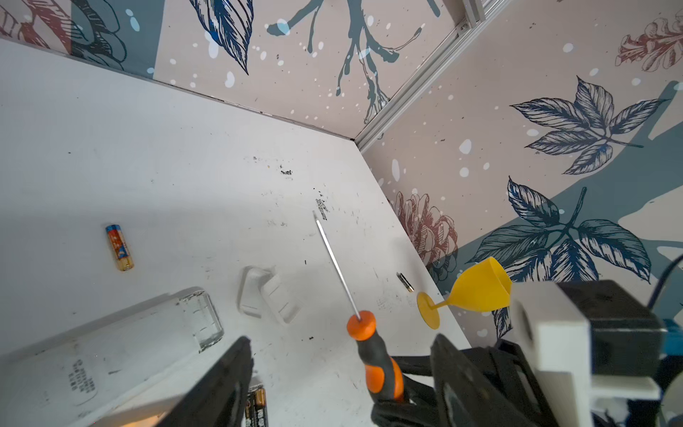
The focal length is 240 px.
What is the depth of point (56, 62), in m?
0.277
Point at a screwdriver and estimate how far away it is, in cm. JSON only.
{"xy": [382, 374], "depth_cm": 15.4}
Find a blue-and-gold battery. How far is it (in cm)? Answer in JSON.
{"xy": [124, 261], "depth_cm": 21.7}
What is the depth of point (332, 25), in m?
0.466
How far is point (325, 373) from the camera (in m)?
0.297
